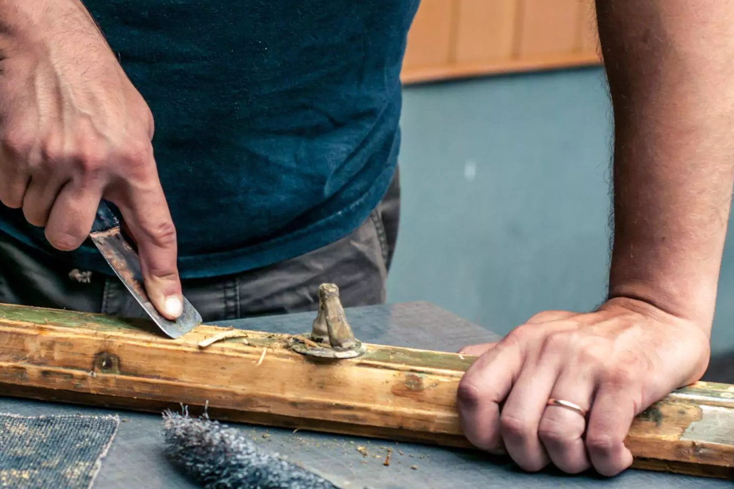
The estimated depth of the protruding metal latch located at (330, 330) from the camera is 94.0 cm.
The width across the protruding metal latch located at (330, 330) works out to 4.1 cm.
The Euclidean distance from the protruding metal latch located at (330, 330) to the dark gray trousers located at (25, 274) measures 26.9 cm.
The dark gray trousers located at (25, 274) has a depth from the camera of 112.0 cm.
